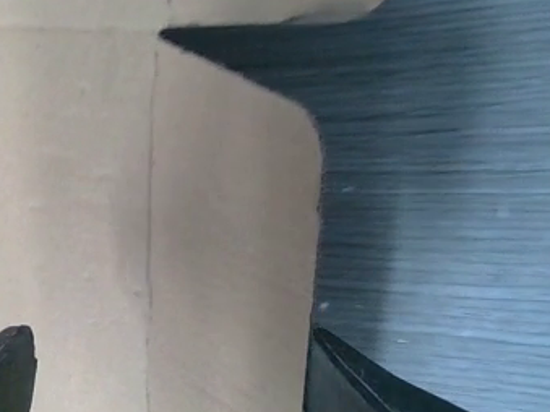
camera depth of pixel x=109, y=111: 19.2 centimetres
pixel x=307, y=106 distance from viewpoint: 20.0 centimetres
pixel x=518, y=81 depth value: 18.0 centimetres
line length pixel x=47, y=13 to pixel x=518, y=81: 13.7 centimetres
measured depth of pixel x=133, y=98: 18.8 centimetres
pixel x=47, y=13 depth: 19.5 centimetres
